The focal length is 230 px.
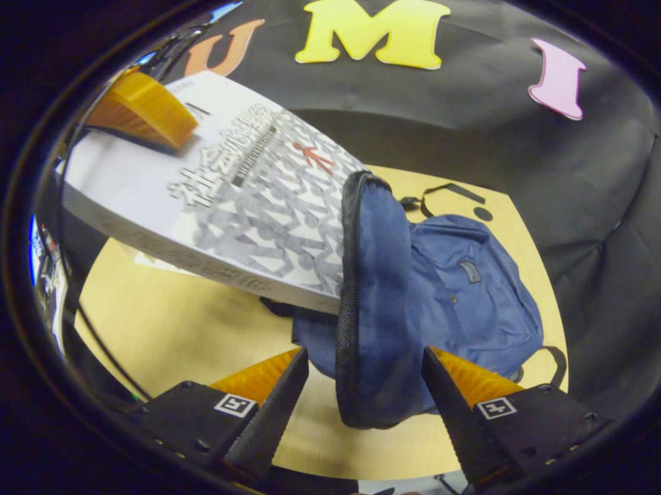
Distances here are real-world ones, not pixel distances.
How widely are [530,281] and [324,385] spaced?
474 mm

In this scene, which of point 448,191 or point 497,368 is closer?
point 497,368

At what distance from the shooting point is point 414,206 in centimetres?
53.9

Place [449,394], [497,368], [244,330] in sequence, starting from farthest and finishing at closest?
[244,330] > [497,368] > [449,394]

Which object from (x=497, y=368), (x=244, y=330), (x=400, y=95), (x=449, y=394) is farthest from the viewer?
(x=400, y=95)

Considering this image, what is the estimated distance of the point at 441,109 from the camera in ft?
1.466

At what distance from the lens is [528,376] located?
222mm

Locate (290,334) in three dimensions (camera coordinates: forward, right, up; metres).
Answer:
(0.352, -0.068, -0.156)

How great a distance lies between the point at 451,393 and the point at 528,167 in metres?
0.726

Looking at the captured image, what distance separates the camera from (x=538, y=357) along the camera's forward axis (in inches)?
9.51

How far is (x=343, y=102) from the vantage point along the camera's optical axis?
514 millimetres

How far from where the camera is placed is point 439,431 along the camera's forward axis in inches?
7.81

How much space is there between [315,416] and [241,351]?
0.170 meters

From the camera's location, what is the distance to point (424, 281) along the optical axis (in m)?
0.319

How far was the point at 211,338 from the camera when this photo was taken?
35.1 cm

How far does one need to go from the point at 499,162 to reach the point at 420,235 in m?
0.412

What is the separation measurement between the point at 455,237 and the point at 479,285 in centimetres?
11.5

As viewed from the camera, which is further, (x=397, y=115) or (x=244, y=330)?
(x=397, y=115)

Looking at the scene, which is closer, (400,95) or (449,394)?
(449,394)

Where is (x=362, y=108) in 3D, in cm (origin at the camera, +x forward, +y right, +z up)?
(51.5, 6.6, 42.1)

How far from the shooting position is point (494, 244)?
386mm

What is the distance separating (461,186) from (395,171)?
206 millimetres

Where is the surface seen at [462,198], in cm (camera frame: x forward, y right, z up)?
(56.9, 35.9, 16.5)
